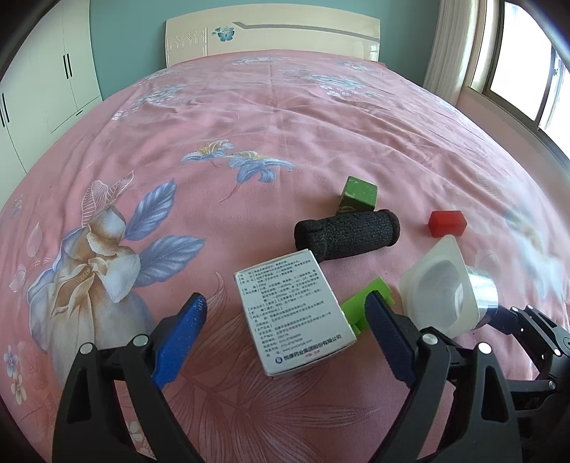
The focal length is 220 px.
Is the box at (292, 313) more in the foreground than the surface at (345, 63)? Yes
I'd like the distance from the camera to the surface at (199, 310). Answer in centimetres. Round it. 10
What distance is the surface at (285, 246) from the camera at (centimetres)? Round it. 17
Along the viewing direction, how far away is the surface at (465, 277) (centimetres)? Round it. 9
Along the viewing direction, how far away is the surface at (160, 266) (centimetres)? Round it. 15
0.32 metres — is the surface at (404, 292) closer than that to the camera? Yes
